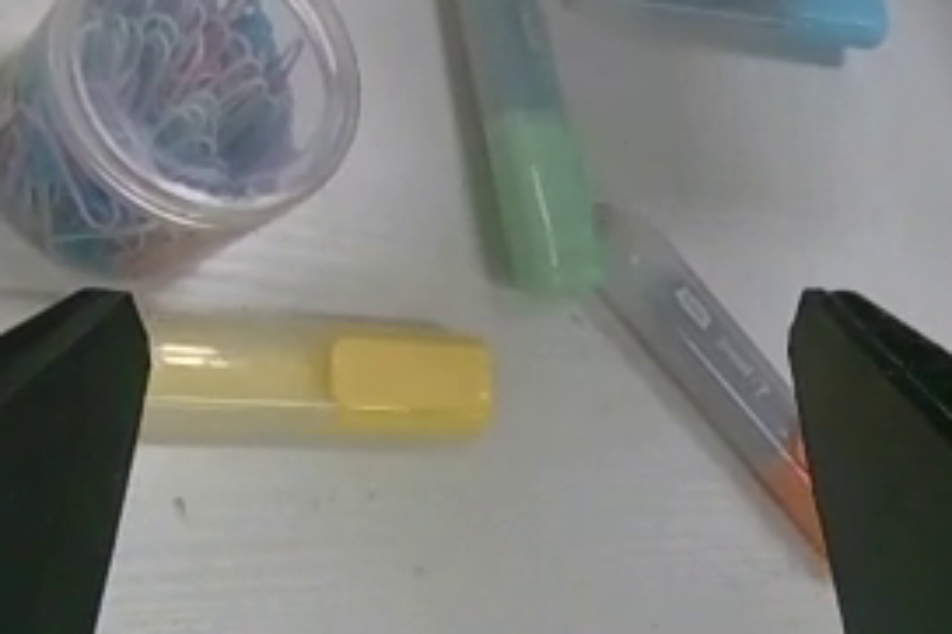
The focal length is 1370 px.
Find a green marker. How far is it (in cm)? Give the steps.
Location: (544, 190)
Opposite edges: (473, 92), (558, 74)
Size in pixels = sqrt((558 - 473)^2 + (92 - 74)^2) = 87 px
Physical size ≈ 2.2 cm
Distance = focal length * physical size / size in pixels = 1370 * 2.2 / 87 = 34.6 cm
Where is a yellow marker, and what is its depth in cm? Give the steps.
Location: (232, 376)
Opposite edges: (318, 320), (318, 436)
Size in pixels = 436 - 320 = 116 px
Physical size ≈ 2.5 cm
Distance = focal length * physical size / size in pixels = 1370 * 2.5 / 116 = 29.5 cm
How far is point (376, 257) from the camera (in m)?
0.32
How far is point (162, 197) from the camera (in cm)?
24.3
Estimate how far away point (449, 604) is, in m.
0.30
